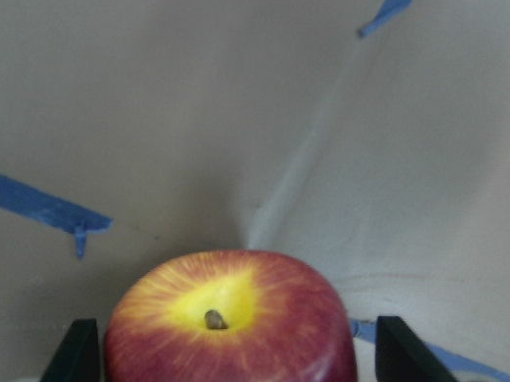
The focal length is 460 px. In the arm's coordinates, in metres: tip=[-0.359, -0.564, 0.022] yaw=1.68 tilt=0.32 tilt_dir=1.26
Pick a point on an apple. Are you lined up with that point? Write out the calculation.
Apple: at (231, 335)
Spot straight below the gripper: (219, 304)
Gap right in the picture: about -0.013 m, after correcting for the viewing angle (in raw pixels, the point is right of the landing spot)
Gap up in the picture: about 0.021 m, after correcting for the viewing angle (in raw pixels, the point is below the landing spot)
Picture right, in the arm's axes = (cos(yaw), sin(yaw)) = (cos(1.68), sin(1.68)) = (-0.109, 0.994)
Picture up, in the arm's axes = (-sin(yaw), cos(yaw)) = (-0.994, -0.109)
Move = gap right * picture right + gap up * picture up = -0.013 * (-0.109, 0.994) + 0.021 * (-0.994, -0.109) = (-0.019, -0.015) m
New position = tip + move = (-0.359, -0.564) + (-0.019, -0.015) = (-0.378, -0.579) m
Distance to move = sqrt((-0.019)^2 + (-0.015)^2) = 0.024 m
Lined up (within 0.02 m)? 0.024 >= 0.02, so no
